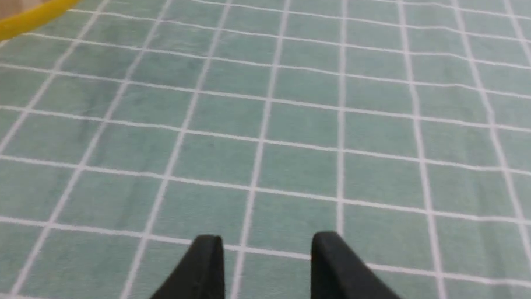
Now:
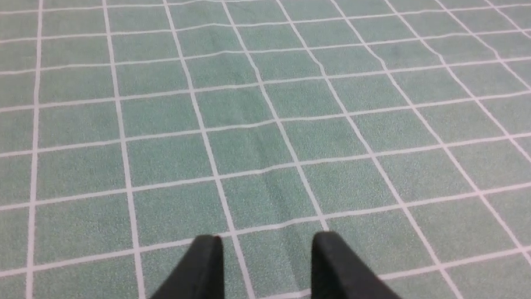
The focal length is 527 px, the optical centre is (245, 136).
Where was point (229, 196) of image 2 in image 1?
[440, 236]
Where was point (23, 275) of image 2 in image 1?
[235, 251]
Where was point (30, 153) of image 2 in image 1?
[257, 142]
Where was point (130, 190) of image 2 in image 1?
[341, 200]
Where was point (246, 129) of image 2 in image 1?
[469, 172]
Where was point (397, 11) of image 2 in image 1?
out of view
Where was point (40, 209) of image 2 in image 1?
[258, 196]
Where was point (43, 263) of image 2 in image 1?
[254, 247]
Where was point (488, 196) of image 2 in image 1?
out of view
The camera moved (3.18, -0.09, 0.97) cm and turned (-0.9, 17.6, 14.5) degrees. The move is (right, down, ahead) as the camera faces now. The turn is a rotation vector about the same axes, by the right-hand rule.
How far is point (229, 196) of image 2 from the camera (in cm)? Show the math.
Same point in image 1: (440, 236)
Lens distortion: small
Corrected for the turn = (440, 236) rotated by (0.9, -17.6, -14.5) degrees = (287, 192)
Disparity in x = 287 − 229 = 58 px
Pixels from centre = 287 − 245 = 42 px
Depth = (focal length × move right − pixels from centre × move ahead) ÷ disparity = (527 × 3.18 − 42 × 0.97) ÷ 58 = (1675.86 − 40.74) ÷ 58 = 1635.12 ÷ 58 = 28.2 cm
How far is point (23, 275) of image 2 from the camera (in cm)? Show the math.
Same point in image 1: (235, 251)
Lens distortion: small
Corrected for the turn = (235, 251) rotated by (0.9, -17.6, -14.5) degrees = (99, 267)
Disparity in x = 99 − 23 = 76 px
Pixels from centre = 99 − 245 = -146 px
Depth = (focal length × move right − pixels from centre × move ahead) ÷ disparity = (527 × 3.18 − (-146) × 0.97) ÷ 76 = (1675.86 − (-141.62)) ÷ 76 = 1817.48 ÷ 76 = 23.9 cm
